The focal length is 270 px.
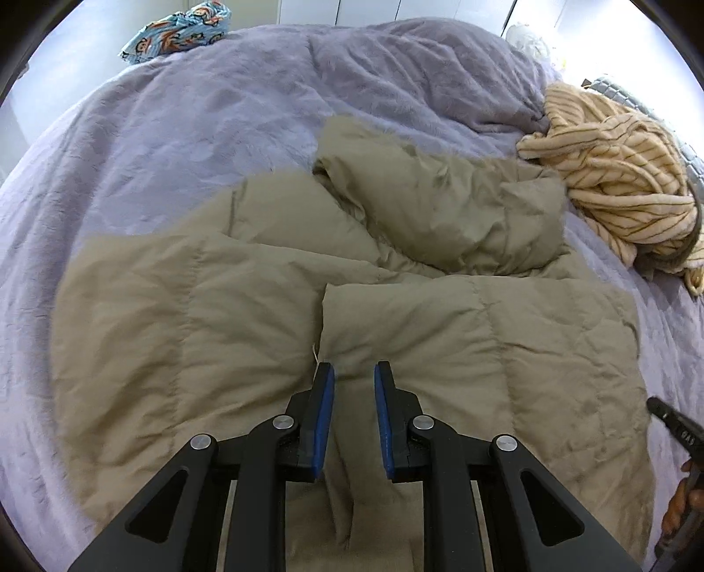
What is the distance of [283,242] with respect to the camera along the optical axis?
14.9cm

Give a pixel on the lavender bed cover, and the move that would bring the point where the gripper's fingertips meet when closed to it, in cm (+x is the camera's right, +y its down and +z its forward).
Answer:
(166,132), offset (-22.4, -23.7, 9.0)

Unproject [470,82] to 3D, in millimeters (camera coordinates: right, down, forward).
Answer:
(216, -410, 352)

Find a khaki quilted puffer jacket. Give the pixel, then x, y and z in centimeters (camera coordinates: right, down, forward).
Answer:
(273,281), at (-3.9, -0.9, 12.8)

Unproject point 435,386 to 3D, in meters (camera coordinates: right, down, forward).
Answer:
(0.039, 0.041, 0.123)

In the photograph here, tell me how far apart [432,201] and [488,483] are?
0.161 meters

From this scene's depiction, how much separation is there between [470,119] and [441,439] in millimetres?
533

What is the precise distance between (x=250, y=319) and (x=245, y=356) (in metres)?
0.017

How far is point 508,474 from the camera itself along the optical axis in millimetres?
52

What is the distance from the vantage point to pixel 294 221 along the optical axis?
6.05 inches

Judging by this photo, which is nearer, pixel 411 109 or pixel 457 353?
pixel 457 353

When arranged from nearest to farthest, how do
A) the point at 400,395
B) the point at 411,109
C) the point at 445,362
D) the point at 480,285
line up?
the point at 400,395
the point at 445,362
the point at 480,285
the point at 411,109

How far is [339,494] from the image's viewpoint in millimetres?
97

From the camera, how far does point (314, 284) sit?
0.441 feet

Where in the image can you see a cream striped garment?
[616, 176]

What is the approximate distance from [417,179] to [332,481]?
0.591 feet

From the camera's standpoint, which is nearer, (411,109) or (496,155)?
(411,109)

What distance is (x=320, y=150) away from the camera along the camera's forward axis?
181 millimetres

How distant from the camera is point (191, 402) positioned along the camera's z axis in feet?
0.322

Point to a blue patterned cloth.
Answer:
[180,30]

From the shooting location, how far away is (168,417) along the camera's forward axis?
9.3 centimetres
